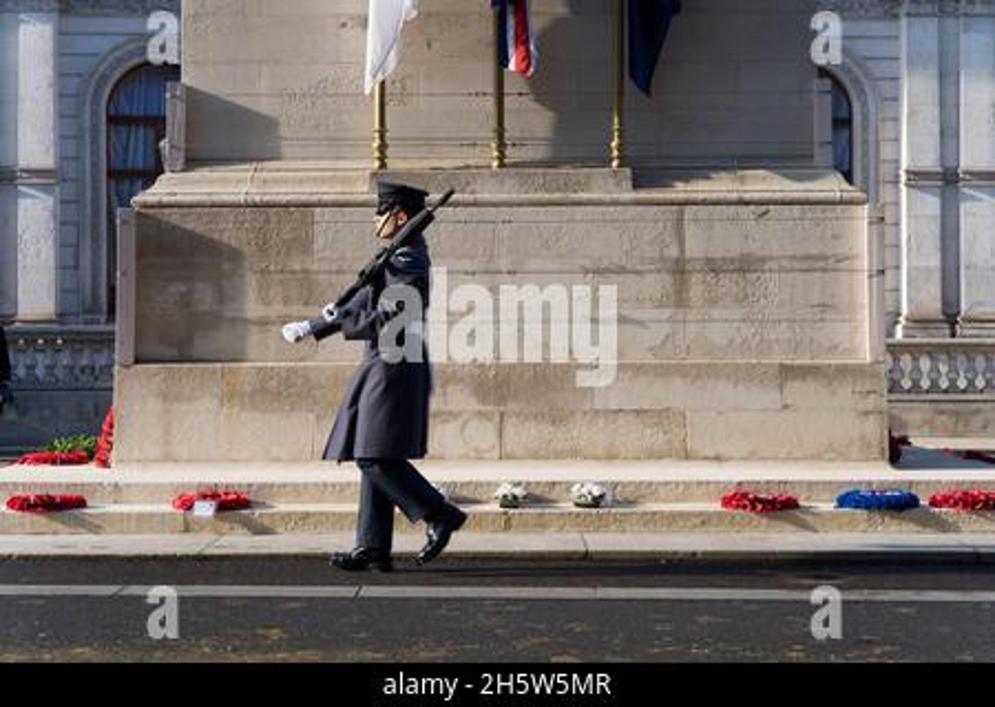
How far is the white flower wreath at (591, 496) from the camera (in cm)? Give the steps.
Edges: (569, 495), (608, 495)
True size ≈ 29.3 cm
Size in the image = 608 − 569 = 39 px
Focal length ≈ 1800 px
Distance = focal length × true size / size in the image = 1800 × 29.3 / 39 = 1352.3 cm
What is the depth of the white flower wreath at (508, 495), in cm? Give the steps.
Edges: (493, 495), (528, 495)
True size ≈ 25.8 cm
Size in the image = 528 − 493 = 35 px
Distance = focal length × true size / size in the image = 1800 × 25.8 / 35 = 1326.9 cm
